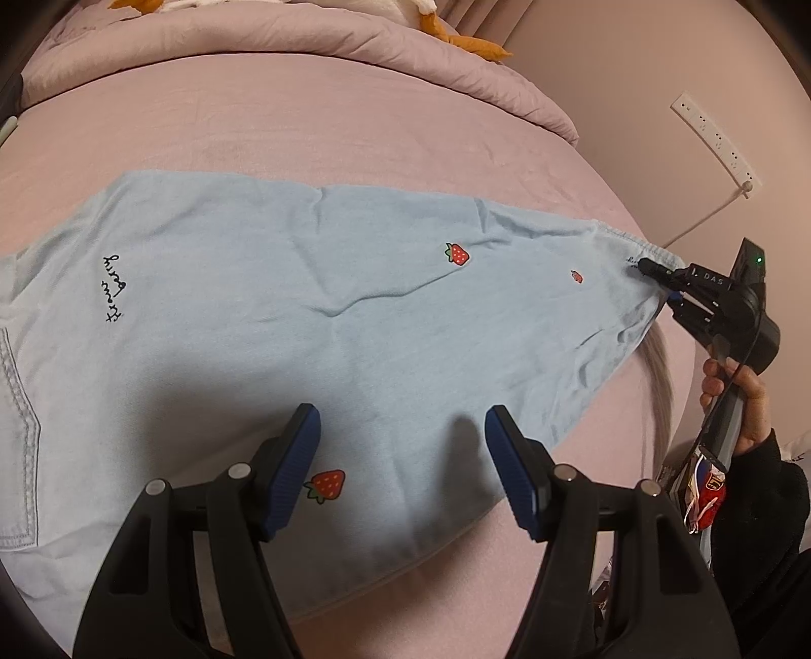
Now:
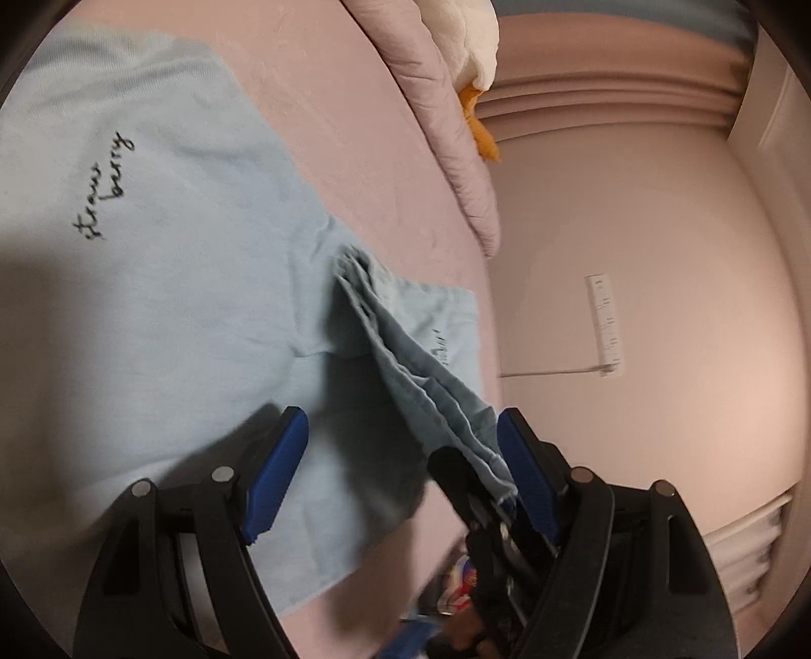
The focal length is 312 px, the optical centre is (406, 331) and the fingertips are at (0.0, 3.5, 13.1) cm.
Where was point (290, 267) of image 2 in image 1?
[296, 247]
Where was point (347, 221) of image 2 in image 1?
[356, 182]
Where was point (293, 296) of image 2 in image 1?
[309, 267]
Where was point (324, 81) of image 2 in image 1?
[266, 107]
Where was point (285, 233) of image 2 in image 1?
[279, 227]
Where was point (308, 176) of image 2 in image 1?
[285, 175]
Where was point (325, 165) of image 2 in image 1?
[302, 157]
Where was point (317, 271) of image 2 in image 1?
[327, 236]
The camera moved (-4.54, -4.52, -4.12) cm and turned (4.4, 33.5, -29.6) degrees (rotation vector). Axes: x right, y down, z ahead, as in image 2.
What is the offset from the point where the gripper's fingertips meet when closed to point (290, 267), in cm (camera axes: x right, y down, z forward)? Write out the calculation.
Match in image 1: (296, 247)
Lens distortion: small
With the camera's turn undone = (296, 247) rotated by (-4.4, -33.5, 29.6) degrees = (110, 121)
Parallax in x = 110 - 290 = -180 px
Pixels from centre = 110 - 406 = -296 px
Depth = (focal length * move right - pixels from centre * move ahead) / parallax = (312 * (-4.54) - (-296) * (-4.12)) / (-180) = (-1416.48 - 1219.52) / (-180) = -2636 / (-180) = 14.6 cm
Right of the camera ≈ -5.9 cm
Down from the camera ≈ -3.2 cm
Offset = (right, down, depth) - fingertips = (-5.9, -3.2, 14.6) - (0.0, 3.5, 13.1) = (-5.9, -6.7, 1.5) cm
Would closing now pinch that exact spot? no
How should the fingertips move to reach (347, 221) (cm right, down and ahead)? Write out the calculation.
Match in image 1: (356, 182)
Lens distortion: small
With the camera's turn undone = (356, 182) rotated by (-4.4, -33.5, 29.6) degrees = (243, 124)
Parallax in x = 243 - 347 = -104 px
Pixels from centre = 243 - 406 = -163 px
Depth = (focal length * move right - pixels from centre * move ahead) / parallax = (312 * (-4.54) - (-163) * (-4.12)) / (-104) = (-1416.48 - 671.56) / (-104) = -2088.04 / (-104) = 20.1 cm
Right of the camera ≈ -4.0 cm
Down from the camera ≈ -7.5 cm
Offset = (right, down, depth) - fingertips = (-4.0, -7.5, 20.1) - (0.0, 3.5, 13.1) = (-4.0, -11.0, 7.0) cm
Would closing now pinch that exact spot? no
